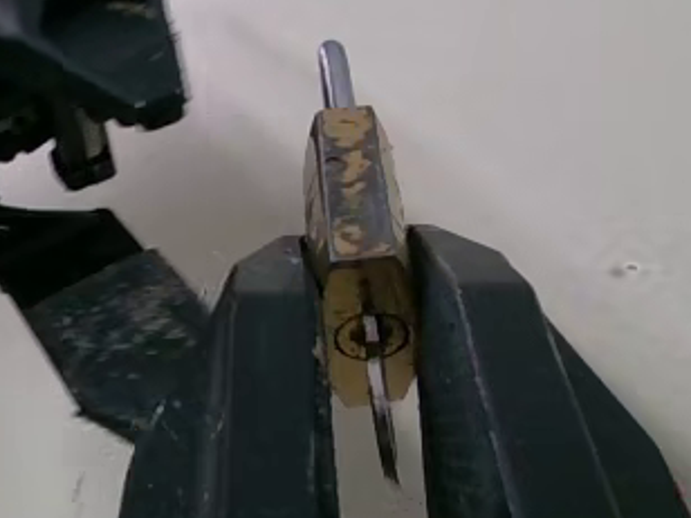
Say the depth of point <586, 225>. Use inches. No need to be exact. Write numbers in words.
Nine inches
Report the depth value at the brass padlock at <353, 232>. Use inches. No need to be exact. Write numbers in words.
Four inches
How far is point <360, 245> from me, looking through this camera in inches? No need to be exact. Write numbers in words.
Four inches
